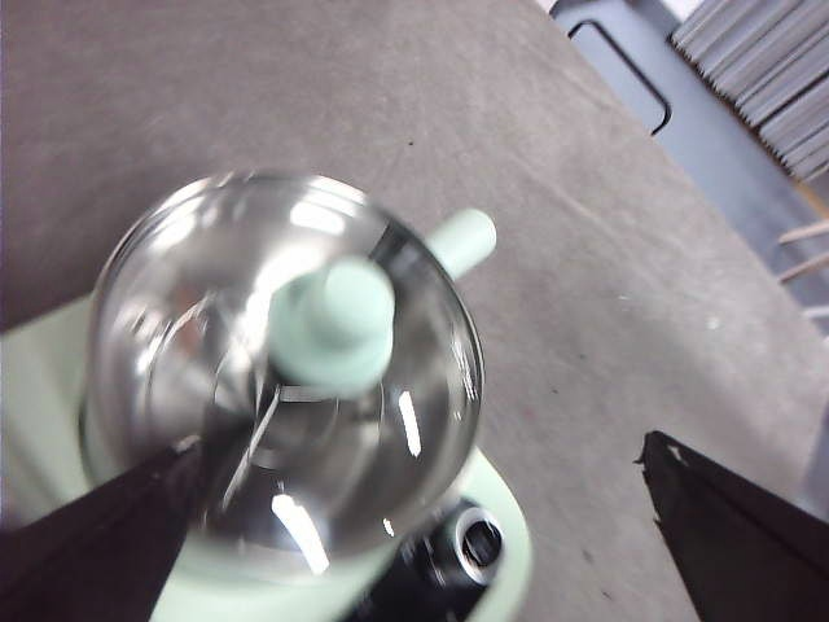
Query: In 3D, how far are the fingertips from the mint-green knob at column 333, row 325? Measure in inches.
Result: 3.4 in
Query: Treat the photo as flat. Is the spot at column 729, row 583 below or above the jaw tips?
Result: below
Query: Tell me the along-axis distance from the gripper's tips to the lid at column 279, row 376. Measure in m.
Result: 0.083 m
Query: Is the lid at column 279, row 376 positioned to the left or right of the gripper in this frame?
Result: left
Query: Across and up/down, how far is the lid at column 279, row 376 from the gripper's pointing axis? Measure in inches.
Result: left by 2.1 in and down by 1.0 in
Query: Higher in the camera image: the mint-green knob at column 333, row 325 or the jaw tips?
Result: the mint-green knob at column 333, row 325
